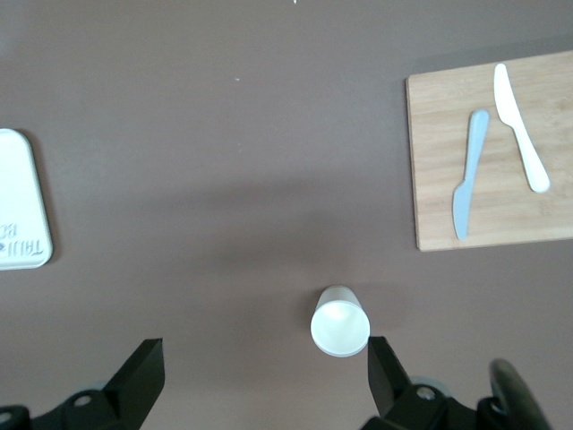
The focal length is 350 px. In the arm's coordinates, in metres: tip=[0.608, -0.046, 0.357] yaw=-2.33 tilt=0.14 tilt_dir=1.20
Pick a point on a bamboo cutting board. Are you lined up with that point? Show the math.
Bamboo cutting board: pixel (508, 214)
Going straight down, the gripper lands at: (309, 216)
Gap right in the image ≈ 0.272 m
Gap up in the image ≈ 0.006 m
Image right, in the arm's axes = (cos(yaw), sin(yaw)) = (cos(-2.33), sin(-2.33)) = (-0.688, -0.725)
Image up, in the arm's axes = (-sin(yaw), cos(yaw)) = (0.725, -0.688)
Move = gap right × image right + gap up × image up = 0.272 × (-0.688, -0.725) + 0.006 × (0.725, -0.688) = (-0.183, -0.201) m
Target = tip + move = (0.608, -0.046) + (-0.183, -0.201) = (0.425, -0.247) m
Length of the move = √((-0.183)² + (-0.201)²) = 0.272 m
Lined up (within 0.02 m)? 0.272 ≥ 0.02, so no
